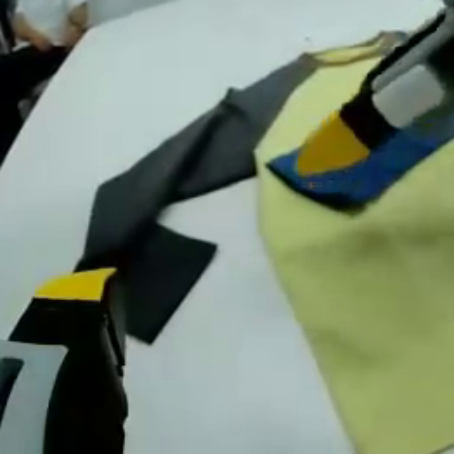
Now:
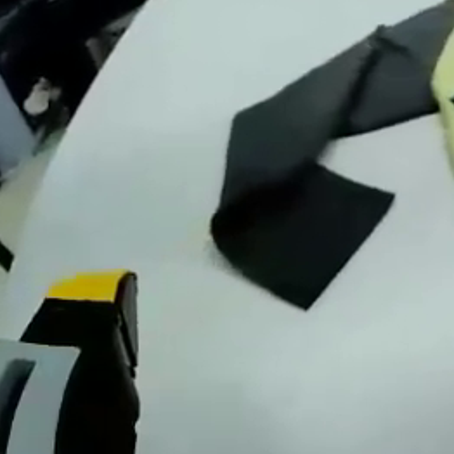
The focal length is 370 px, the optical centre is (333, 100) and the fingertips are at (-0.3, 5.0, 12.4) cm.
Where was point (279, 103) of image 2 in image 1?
[133, 174]
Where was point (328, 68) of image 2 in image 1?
[178, 137]
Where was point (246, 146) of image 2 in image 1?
[101, 213]
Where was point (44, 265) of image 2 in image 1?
out of view
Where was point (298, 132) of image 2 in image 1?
[141, 199]
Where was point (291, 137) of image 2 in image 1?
[135, 204]
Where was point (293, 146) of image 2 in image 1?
[134, 212]
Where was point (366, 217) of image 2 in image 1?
[190, 267]
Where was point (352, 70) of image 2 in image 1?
[189, 141]
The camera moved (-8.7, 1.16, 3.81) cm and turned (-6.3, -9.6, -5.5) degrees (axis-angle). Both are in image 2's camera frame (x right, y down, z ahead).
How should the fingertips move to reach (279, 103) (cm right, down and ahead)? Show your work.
Same point in image 1: (133, 174)
Lens distortion: too large to triangulate
Depth by eye ~ 30.2 cm
Right of the camera = (x - centre x) * depth / focal length = (279 - 333) * 30.2 / 370 = -4.4 cm
Down from the camera = (y - centre y) * depth / focal length = (103 - 100) * 30.2 / 370 = 0.2 cm
Offset = (right, down, depth) - fingertips = (-4.4, 0.2, 30.2) - (-0.3, 5.0, 12.4) = (-4.1, -4.8, 17.8) cm
Is that point where the fingertips would close? no
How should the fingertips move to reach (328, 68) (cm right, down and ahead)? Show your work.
Same point in image 1: (178, 137)
Lens distortion: too large to triangulate
Depth by eye ~ 33.6 cm
Right of the camera = (x - centre x) * depth / focal length = (328 - 333) * 33.6 / 370 = -0.5 cm
Down from the camera = (y - centre y) * depth / focal length = (68 - 100) * 33.6 / 370 = -2.9 cm
Offset = (right, down, depth) - fingertips = (-0.5, -2.9, 33.6) - (-0.3, 5.0, 12.4) = (-0.2, -7.9, 21.2) cm
Is that point where the fingertips would close? no
